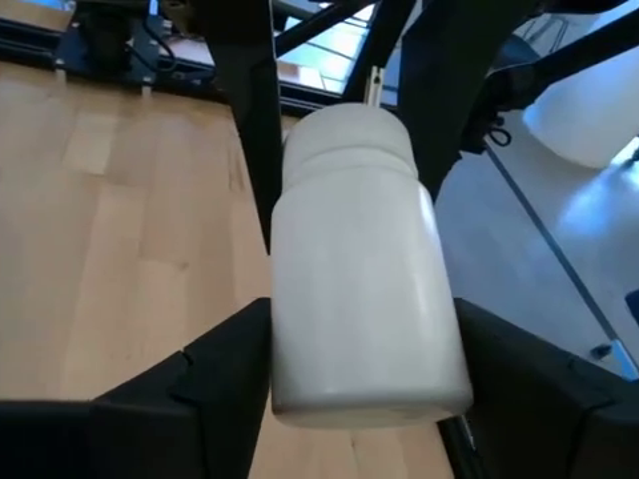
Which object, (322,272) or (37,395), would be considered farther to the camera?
(37,395)

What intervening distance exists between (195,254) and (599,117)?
110.12 inches

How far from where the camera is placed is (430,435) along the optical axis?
405 mm

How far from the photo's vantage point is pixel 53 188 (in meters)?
0.439

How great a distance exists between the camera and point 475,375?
0.086 m

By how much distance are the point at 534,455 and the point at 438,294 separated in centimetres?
3.4

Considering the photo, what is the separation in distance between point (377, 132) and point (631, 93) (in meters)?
2.929

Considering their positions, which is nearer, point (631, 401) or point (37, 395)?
point (631, 401)

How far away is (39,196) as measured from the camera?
1.400ft

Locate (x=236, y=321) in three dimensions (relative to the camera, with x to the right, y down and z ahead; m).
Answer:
(-0.017, 0.017, 0.089)

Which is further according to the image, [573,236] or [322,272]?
[573,236]

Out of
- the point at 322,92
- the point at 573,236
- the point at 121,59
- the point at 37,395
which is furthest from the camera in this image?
the point at 573,236

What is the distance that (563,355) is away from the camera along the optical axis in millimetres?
73

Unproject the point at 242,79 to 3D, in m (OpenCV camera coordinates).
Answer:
(-0.021, -0.043, 0.115)

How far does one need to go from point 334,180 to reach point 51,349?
33.7 cm

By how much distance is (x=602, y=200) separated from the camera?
248.5 cm

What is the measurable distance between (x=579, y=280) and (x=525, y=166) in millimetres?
821

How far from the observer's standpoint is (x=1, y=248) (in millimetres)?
377

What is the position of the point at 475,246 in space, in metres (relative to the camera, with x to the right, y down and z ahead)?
(0.674, 0.032, 1.884)

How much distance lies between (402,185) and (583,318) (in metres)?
2.024

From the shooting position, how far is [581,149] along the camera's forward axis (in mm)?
2653

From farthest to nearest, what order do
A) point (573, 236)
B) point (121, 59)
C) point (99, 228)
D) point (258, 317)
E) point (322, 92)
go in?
point (573, 236) → point (322, 92) → point (121, 59) → point (99, 228) → point (258, 317)

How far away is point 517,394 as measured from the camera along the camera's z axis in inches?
2.84
